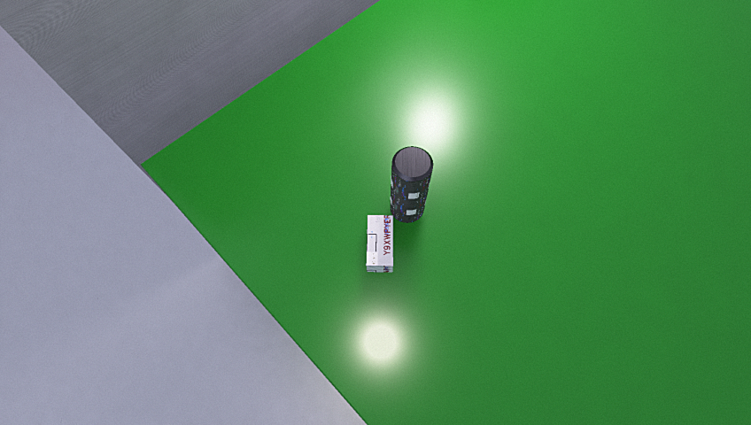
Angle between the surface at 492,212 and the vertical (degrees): 90
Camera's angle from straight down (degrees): 26
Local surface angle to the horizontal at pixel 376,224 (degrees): 0
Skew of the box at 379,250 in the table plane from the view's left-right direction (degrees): 89
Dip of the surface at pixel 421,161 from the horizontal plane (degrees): 0
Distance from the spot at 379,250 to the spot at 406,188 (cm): 10
